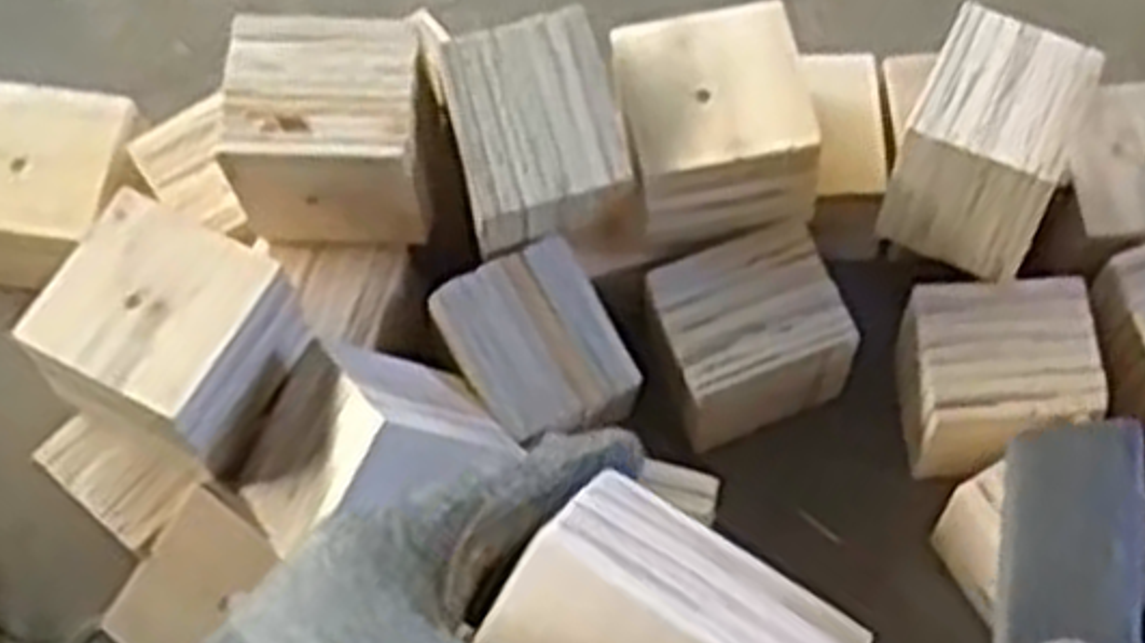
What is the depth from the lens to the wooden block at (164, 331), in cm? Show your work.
Opposite edges: (54, 275), (278, 387)
Real span across the view ≈ 12.3 cm
Apparent span = √((278 - 54)² + (387 - 275)²) = 250 px
Focal length ≈ 1600 px
Distance from the camera = focal length × real span / apparent span = 1600 × 12.3 / 250 = 78.7 cm
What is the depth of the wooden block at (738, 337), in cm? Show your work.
Opposite edges: (662, 370), (843, 301)
Real span across the view ≈ 10.6 cm
Apparent span = √((843 - 662)² + (370 - 301)²) = 194 px
Distance from the camera = focal length × real span / apparent span = 1600 × 10.6 / 194 = 87.4 cm
